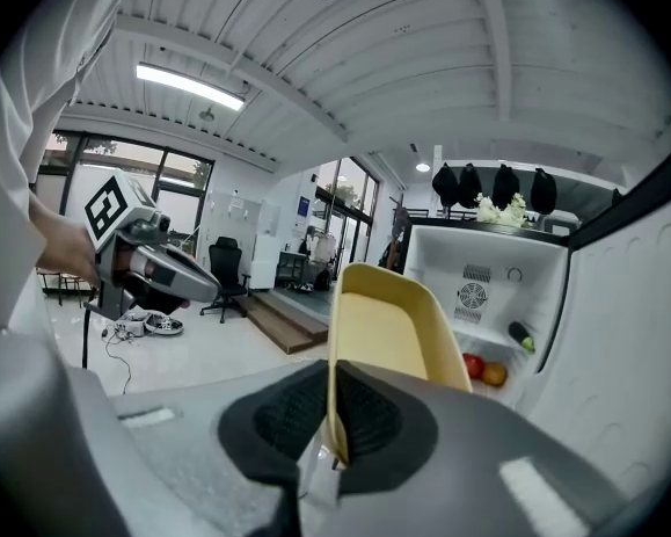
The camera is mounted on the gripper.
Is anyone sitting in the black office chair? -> No, it's empty.
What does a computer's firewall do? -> Filters network traffic
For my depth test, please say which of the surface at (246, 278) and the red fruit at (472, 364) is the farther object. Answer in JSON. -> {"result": "surface at (246, 278)"}
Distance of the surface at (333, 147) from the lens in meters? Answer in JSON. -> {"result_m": 2.444}
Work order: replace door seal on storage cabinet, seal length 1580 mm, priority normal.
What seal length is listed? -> The listed seal length is 1580 mm.
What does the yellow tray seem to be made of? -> Smooth plastic
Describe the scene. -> A gripper holds a yellow tray in front of an open white fridge with some produce inside. On the left, a person's hand holds a device with a black-and-white marker on it. Behind them is a bright room with large windows, an office chair and a wooden step.
